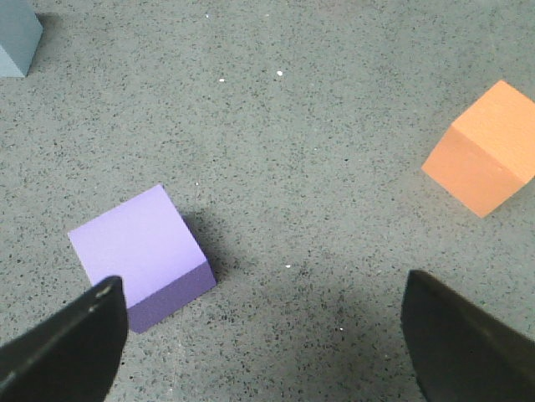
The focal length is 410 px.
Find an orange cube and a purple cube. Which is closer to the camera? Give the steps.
Orange cube: pixel (485, 160), depth ~ 27.8 cm
Purple cube: pixel (143, 252), depth ~ 24.0 cm
Compare the depths: 24.0 < 27.8
Closer: purple cube
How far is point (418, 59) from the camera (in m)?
0.386
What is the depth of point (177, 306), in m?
0.277
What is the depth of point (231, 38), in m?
0.394
